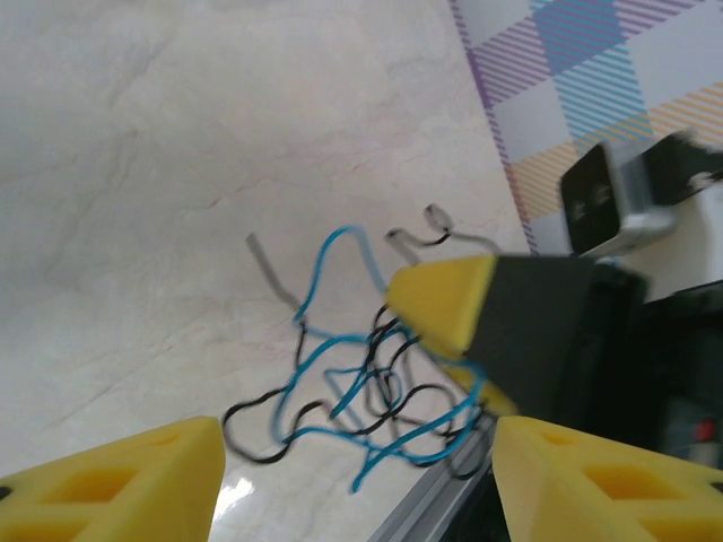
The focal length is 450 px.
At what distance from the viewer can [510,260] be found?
5.76 inches

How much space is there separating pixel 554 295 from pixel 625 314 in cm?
2.9

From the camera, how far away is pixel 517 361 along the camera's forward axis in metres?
0.14

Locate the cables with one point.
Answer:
[359, 386]

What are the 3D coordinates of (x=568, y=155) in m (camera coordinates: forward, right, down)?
(0.599, 0.290, -0.159)

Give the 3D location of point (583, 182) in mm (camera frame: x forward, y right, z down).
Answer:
(192, 100, -39)

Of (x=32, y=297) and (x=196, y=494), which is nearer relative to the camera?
(x=196, y=494)

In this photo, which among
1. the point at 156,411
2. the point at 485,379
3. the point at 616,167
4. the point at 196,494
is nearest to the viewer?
the point at 196,494

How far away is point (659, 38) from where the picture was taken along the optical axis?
51.1 cm

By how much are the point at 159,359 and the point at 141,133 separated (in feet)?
0.39

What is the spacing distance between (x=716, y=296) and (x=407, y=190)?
30.0 centimetres

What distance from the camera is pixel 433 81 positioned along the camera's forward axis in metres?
0.49

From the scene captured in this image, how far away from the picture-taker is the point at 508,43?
609 mm

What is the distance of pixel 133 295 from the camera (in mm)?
215

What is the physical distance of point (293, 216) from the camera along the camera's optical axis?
30.1 cm

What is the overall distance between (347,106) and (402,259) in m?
0.14

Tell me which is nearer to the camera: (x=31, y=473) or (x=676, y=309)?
(x=31, y=473)

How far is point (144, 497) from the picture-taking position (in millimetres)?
61
